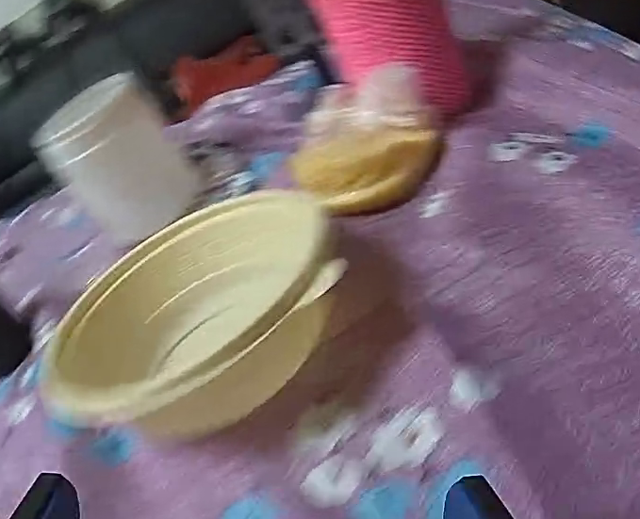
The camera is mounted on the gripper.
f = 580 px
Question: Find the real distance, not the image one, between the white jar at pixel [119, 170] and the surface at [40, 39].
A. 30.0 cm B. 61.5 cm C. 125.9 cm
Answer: C

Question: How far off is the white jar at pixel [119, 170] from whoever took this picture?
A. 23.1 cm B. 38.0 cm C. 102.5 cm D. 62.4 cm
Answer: B

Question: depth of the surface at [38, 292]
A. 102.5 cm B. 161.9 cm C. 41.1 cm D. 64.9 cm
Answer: C

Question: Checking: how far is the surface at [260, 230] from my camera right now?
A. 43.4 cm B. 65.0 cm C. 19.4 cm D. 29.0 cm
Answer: D

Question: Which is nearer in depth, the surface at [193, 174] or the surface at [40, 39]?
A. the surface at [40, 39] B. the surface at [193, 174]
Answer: B

